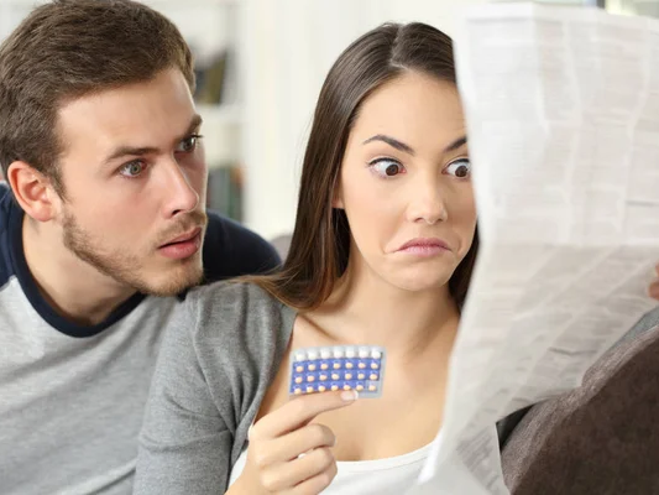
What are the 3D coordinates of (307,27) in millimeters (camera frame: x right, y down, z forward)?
(-96, -946, 4139)

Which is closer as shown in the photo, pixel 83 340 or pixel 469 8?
pixel 469 8

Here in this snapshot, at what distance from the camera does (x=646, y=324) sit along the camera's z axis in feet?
4.34

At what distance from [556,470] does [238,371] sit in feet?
1.44

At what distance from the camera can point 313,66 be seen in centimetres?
415

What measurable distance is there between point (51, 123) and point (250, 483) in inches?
30.6

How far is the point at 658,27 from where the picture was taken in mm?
899

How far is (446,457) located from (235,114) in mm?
3535

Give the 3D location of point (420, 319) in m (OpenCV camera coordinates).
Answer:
(0.13, 0.10, 1.37)

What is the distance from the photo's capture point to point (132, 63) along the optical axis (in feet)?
5.00

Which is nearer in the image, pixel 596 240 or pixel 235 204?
pixel 596 240

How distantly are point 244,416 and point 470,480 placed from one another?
15.7 inches

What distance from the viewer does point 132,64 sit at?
152 centimetres

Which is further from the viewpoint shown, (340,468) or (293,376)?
(340,468)

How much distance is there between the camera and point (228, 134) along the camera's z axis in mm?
4472

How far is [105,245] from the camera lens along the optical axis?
1582 mm

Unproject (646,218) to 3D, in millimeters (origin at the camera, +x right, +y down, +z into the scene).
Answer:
(299, -27, 902)

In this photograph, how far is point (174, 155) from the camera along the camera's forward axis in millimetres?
1574

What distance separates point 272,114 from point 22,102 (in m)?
2.62

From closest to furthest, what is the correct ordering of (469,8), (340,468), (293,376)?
(469,8) < (293,376) < (340,468)

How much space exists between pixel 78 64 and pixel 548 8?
91 centimetres

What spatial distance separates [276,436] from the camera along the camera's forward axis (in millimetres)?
1040

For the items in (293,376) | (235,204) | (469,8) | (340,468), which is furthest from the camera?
(235,204)
